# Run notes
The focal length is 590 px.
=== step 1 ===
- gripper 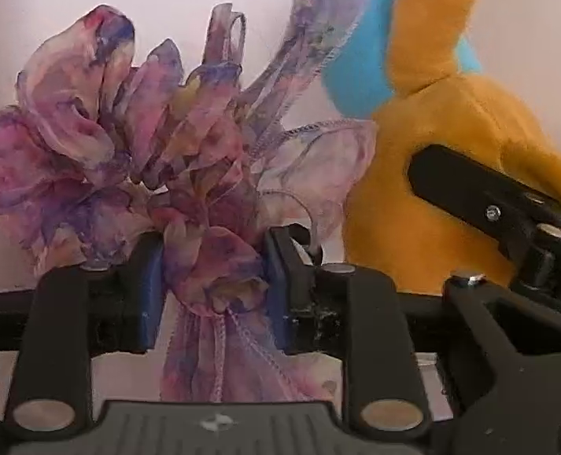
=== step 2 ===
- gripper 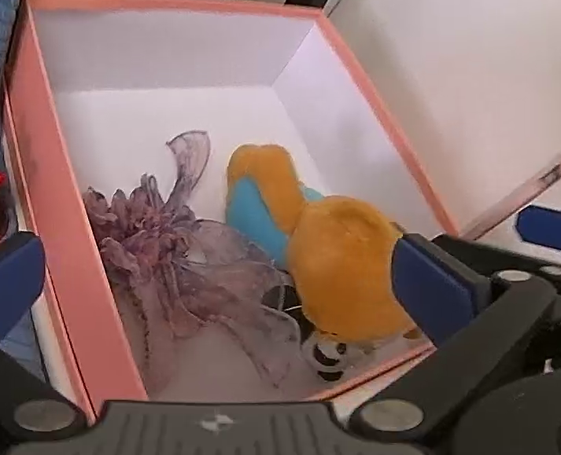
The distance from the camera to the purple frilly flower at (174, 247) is 0.454 m.
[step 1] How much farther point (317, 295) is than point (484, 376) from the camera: 0.036 m.
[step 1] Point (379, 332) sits 0.088 m from the camera.
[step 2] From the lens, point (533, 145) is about 0.563 m away.
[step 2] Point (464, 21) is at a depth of 0.593 m.
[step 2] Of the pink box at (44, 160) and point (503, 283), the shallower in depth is point (503, 283).
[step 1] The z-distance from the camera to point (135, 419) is 0.065 m.
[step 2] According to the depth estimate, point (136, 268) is 0.429 m from the camera.
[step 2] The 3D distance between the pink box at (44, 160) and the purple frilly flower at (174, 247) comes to 0.129 m.
